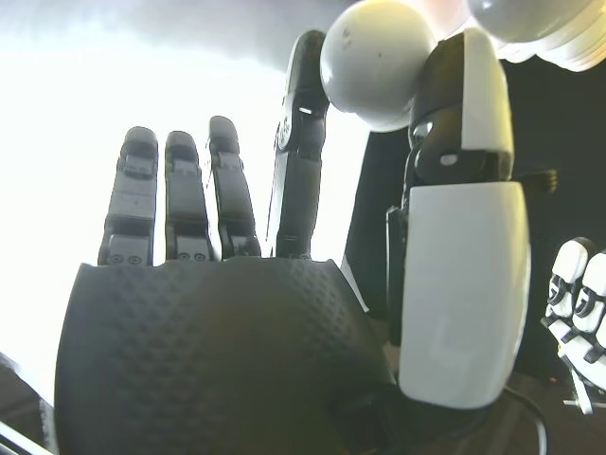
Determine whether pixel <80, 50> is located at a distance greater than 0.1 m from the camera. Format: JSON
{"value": true}
